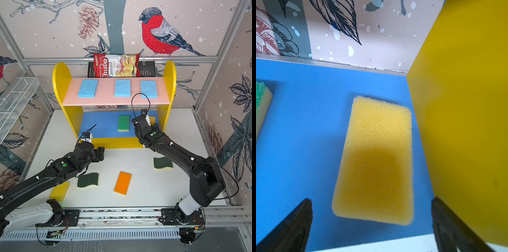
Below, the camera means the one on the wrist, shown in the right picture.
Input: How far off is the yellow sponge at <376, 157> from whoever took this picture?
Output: ~138 mm
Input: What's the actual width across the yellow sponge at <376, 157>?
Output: ~71 mm
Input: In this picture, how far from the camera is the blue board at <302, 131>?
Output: ~158 mm
